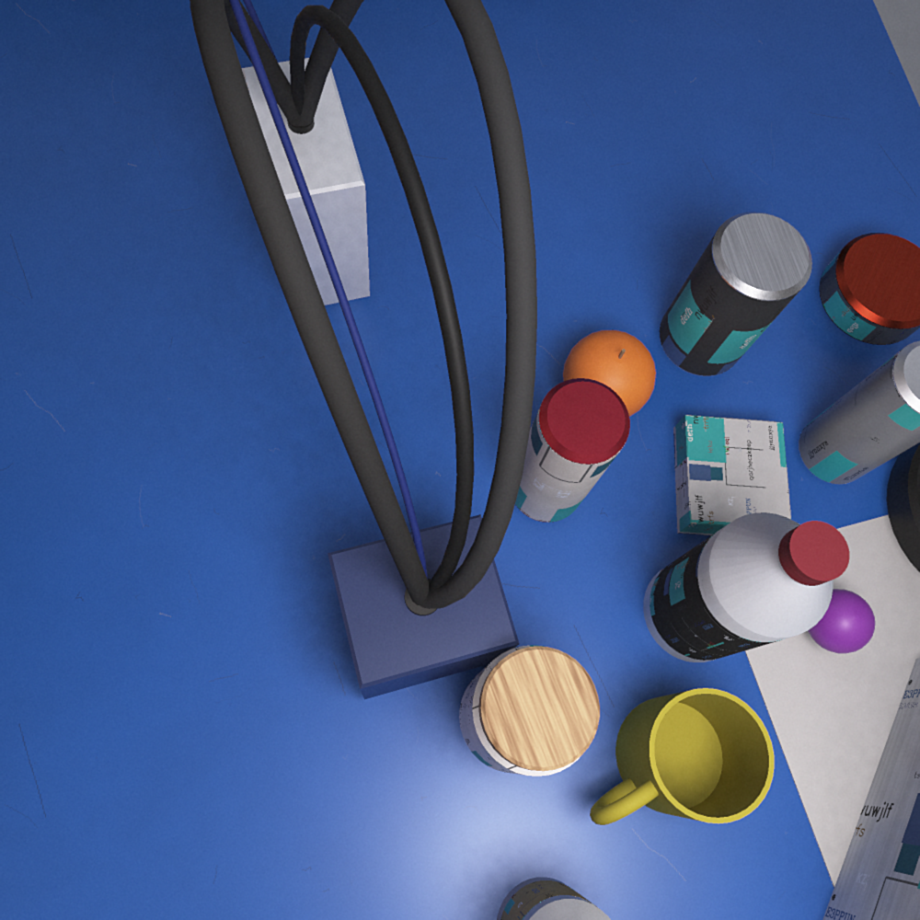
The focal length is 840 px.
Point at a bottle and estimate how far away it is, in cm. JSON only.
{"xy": [745, 587], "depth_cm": 44.3}
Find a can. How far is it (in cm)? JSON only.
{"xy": [734, 293], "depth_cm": 53.8}
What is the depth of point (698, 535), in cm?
60.3
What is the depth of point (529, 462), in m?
0.52
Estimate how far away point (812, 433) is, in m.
0.61
